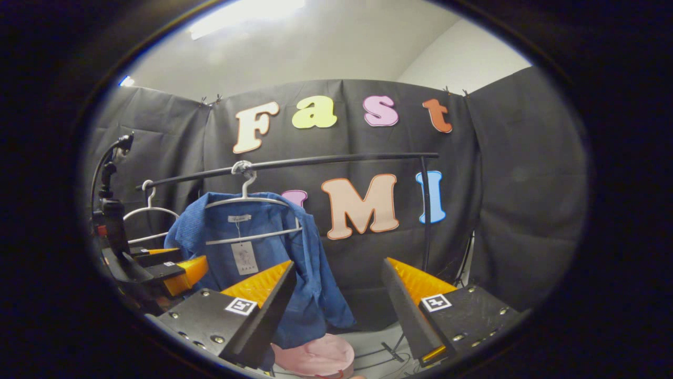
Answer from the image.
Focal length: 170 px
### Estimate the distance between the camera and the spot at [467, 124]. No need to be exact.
0.79 meters

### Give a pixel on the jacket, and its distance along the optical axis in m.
[273, 247], 0.37 meters

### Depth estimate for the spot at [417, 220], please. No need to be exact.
0.76 meters

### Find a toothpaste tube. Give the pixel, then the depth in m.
I'd need a view that shows the toothpaste tube, and this one doesn't.

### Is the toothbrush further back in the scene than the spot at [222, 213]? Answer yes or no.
I can't find the toothbrush in this picture.

